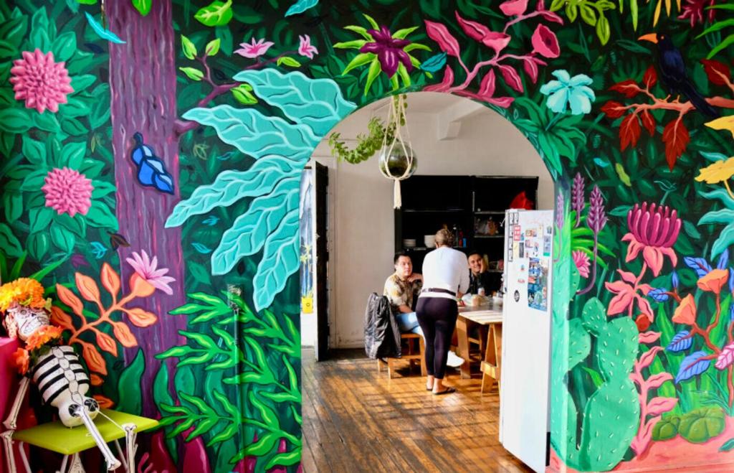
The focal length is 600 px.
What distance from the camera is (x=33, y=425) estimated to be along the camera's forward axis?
3.02 meters

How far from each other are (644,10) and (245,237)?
106 inches

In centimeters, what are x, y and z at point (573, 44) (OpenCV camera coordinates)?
(121, -112, 353)

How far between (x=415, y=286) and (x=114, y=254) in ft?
16.6

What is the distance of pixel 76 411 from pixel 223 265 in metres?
0.98

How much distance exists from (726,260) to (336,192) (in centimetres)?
512

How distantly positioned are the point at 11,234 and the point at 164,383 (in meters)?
1.08

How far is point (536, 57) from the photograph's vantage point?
3.49 meters

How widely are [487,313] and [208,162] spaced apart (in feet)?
13.0

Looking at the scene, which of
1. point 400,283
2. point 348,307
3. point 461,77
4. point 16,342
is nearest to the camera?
point 16,342

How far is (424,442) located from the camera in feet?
15.5

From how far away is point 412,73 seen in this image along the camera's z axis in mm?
3336

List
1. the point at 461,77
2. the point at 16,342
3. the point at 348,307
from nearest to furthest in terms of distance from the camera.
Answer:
the point at 16,342
the point at 461,77
the point at 348,307

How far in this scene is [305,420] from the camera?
5.20 meters

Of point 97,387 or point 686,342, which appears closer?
point 97,387

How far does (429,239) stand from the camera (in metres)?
8.16

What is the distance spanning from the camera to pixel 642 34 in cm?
361

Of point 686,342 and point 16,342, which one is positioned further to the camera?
point 686,342

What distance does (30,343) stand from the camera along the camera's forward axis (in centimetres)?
280

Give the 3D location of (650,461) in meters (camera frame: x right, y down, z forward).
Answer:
(1.77, 1.41, 3.78)

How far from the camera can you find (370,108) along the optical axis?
8.07 meters

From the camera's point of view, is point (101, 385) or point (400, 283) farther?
point (400, 283)

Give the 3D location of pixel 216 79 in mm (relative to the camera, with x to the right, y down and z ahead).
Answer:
(-793, -825, 3170)
